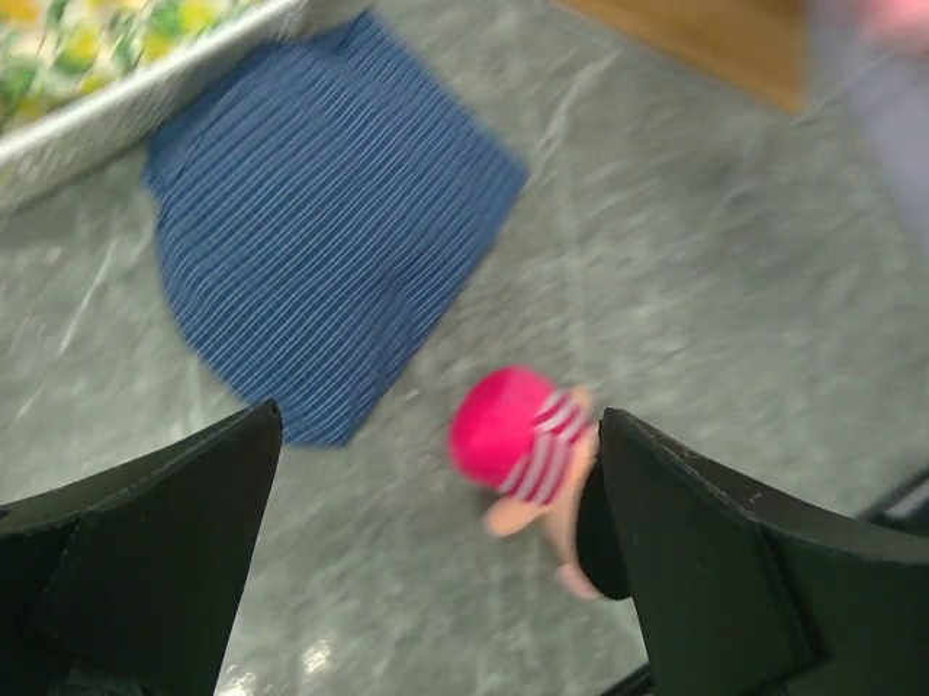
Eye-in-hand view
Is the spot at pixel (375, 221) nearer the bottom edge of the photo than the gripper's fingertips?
No.
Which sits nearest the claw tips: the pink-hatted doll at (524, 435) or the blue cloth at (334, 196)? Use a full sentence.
Measured against the pink-hatted doll at (524, 435) and the blue cloth at (334, 196), the gripper tips sit closer to the pink-hatted doll.
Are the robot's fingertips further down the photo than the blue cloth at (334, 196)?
Yes.
